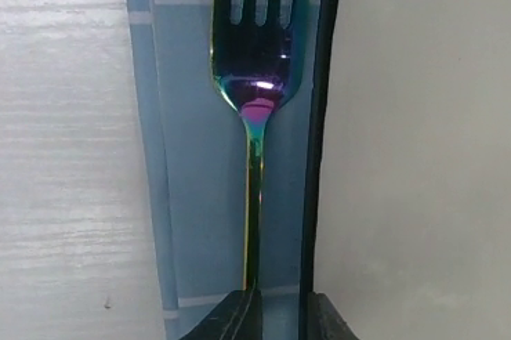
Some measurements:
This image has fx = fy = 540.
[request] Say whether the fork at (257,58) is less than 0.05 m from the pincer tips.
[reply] no
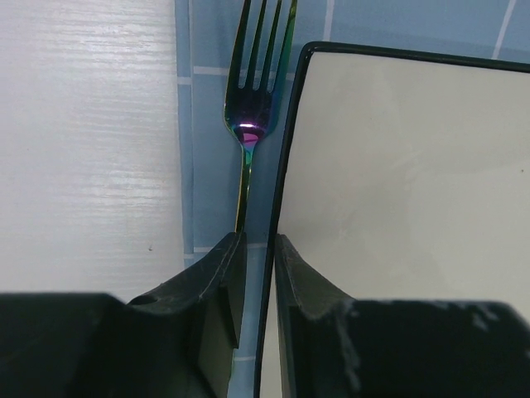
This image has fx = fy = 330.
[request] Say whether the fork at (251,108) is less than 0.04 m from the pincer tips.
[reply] no
